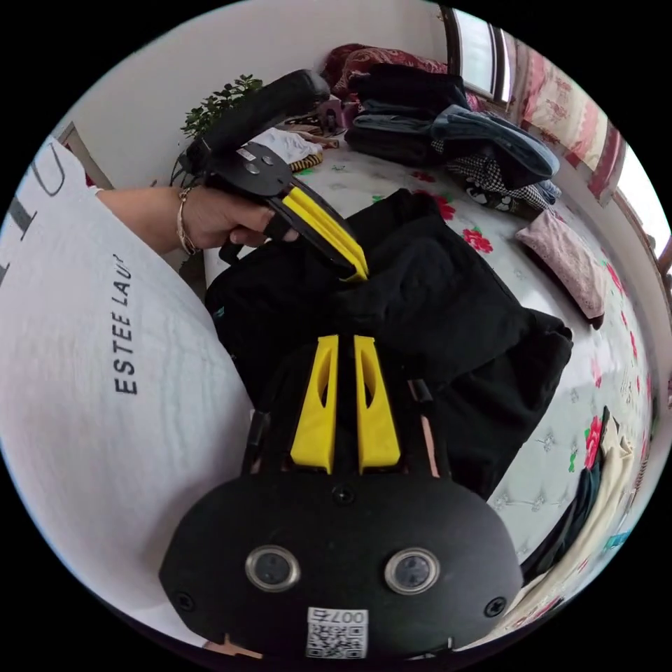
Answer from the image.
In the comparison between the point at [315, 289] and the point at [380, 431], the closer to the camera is the point at [380, 431].
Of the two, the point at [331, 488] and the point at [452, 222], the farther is the point at [452, 222].
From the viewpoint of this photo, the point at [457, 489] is 4 cm away.
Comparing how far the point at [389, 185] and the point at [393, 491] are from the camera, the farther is the point at [389, 185].
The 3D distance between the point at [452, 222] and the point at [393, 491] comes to 55 cm.
